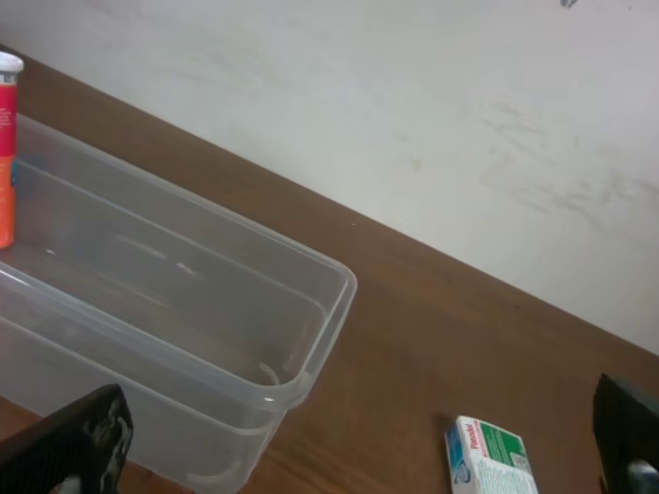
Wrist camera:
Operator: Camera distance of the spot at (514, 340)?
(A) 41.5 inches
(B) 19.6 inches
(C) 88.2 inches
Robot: (B)
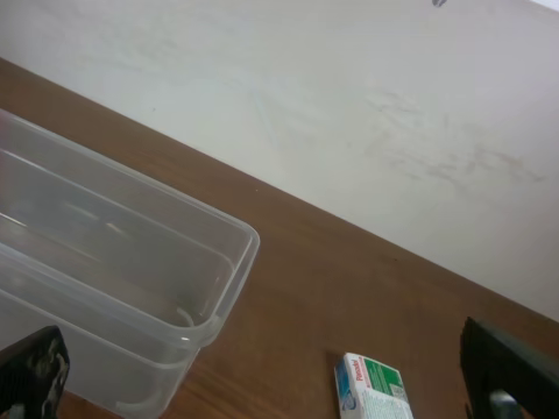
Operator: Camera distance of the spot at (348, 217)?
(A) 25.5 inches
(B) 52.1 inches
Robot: (A)
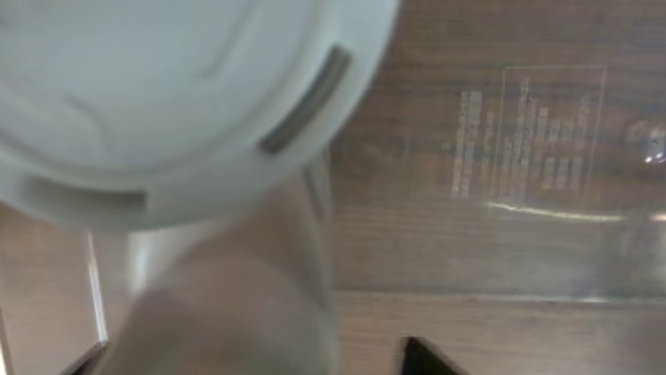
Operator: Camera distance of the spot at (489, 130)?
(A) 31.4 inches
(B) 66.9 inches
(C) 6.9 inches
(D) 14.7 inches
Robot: (C)
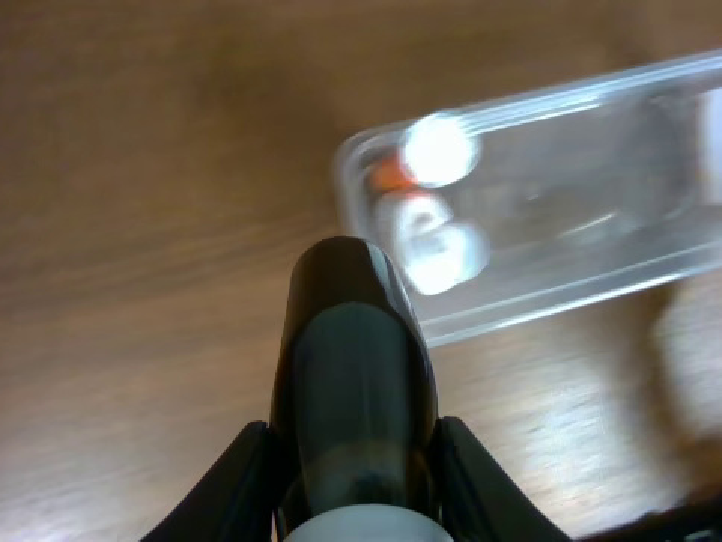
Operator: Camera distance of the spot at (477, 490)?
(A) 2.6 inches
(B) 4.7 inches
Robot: (A)
